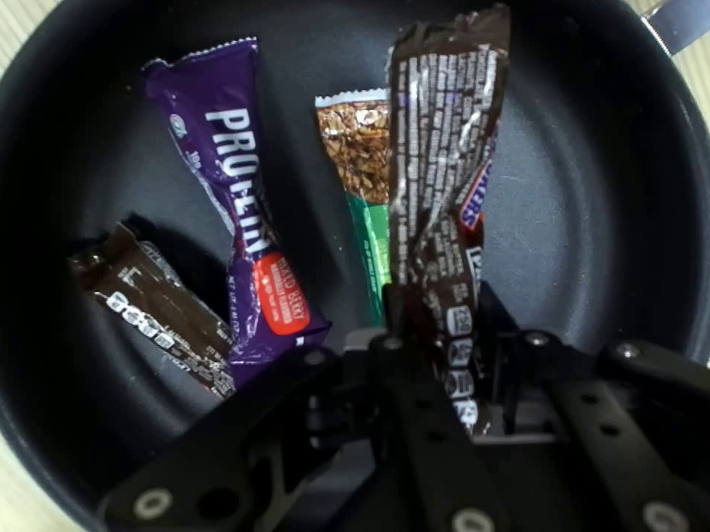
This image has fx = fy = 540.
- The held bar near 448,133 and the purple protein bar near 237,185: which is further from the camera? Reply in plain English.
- Comparing how far the held bar near 448,133 and the purple protein bar near 237,185 are from the camera, the farther is the purple protein bar.
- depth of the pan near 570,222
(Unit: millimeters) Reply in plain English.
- The pan near 570,222 is at a depth of 246 millimeters.
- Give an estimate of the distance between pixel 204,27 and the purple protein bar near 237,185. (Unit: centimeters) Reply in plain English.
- Between pixel 204,27 and the purple protein bar near 237,185, the distance is 6.5 centimeters.
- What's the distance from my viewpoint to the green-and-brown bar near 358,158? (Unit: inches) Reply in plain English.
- In this image, the depth of the green-and-brown bar near 358,158 is roughly 8.7 inches.
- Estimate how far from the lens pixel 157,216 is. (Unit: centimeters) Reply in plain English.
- The depth of pixel 157,216 is 24.2 centimeters.
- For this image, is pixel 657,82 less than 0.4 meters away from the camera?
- Yes
